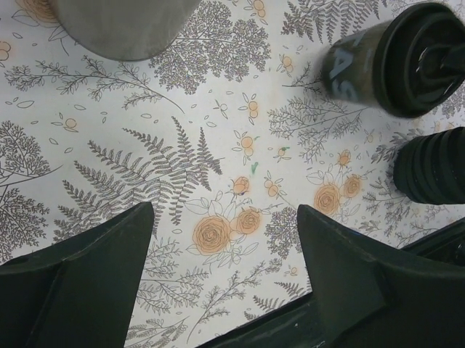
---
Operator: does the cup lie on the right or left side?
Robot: right
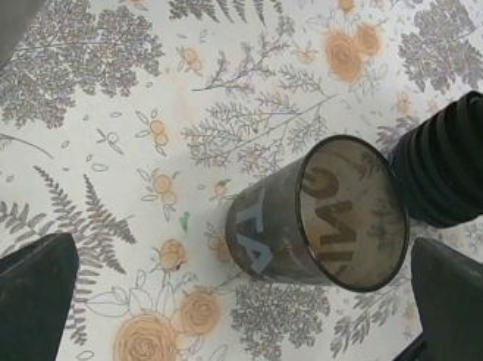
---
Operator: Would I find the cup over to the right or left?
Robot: right
